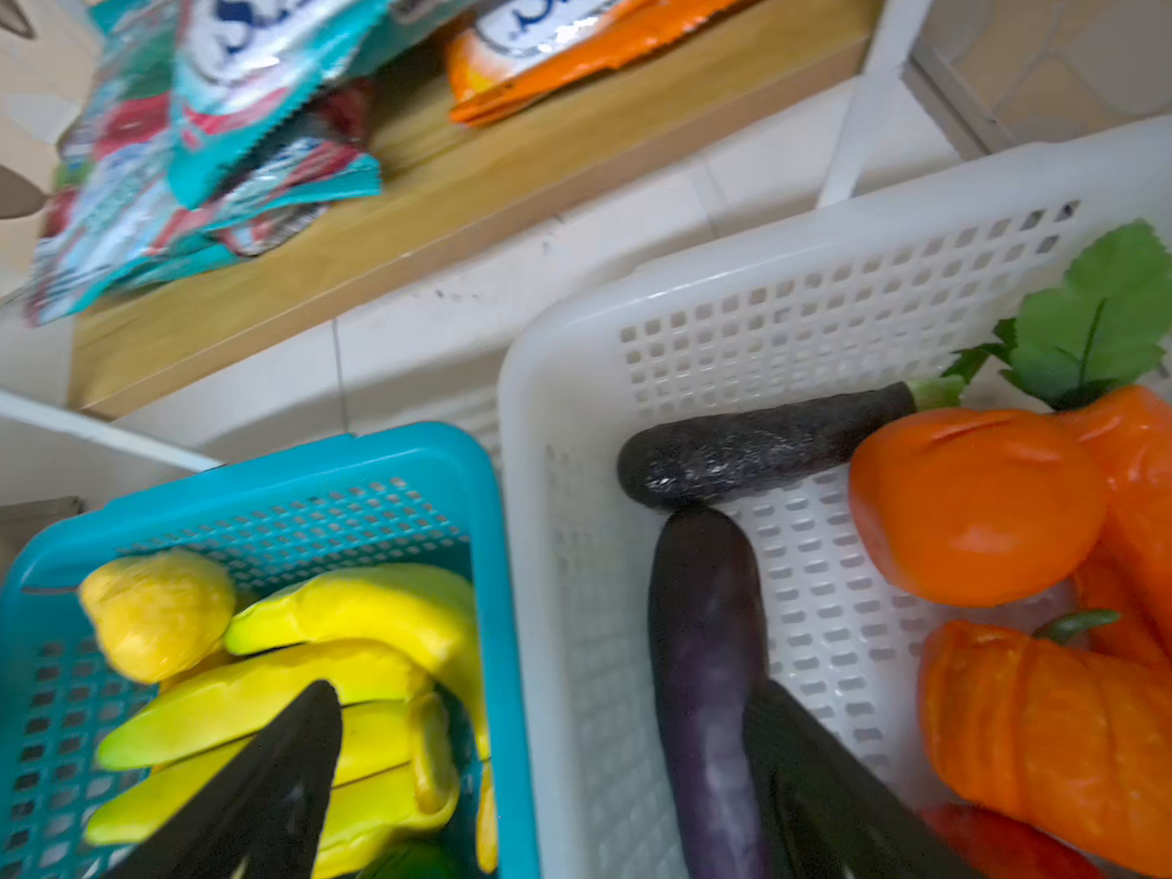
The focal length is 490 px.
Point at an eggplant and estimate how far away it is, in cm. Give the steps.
Pixel: (704, 459)
Edge pixels: (787, 405), (799, 477)
Size in pixels = sqrt((799 - 787)^2 + (477 - 405)^2) = 73 px
True size ≈ 3.2 cm
Depth = focal length * true size / size in pixels = 490 * 3.2 / 73 = 21.5 cm
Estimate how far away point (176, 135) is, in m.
0.140
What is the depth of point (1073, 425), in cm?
18.1
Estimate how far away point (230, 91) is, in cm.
12.8
